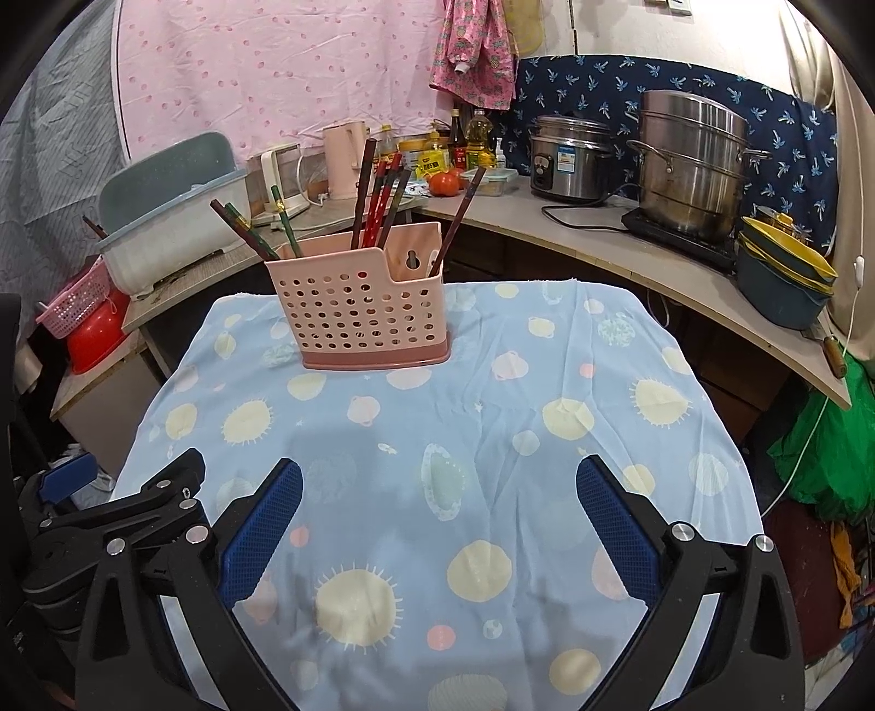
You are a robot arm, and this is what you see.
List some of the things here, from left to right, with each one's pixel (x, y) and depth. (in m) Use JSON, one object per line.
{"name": "chopstick", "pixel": [255, 243], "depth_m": 0.299}
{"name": "pink plastic basket", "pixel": [344, 309], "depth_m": 0.341}
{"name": "pink electric kettle", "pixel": [344, 141], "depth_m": 0.791}
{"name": "chopstick", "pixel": [371, 234], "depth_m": 0.338}
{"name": "red tomato", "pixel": [447, 184], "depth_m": 0.896}
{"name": "cooking oil bottle", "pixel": [478, 130], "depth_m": 0.946}
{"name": "silver rice cooker", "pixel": [573, 159], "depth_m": 0.739}

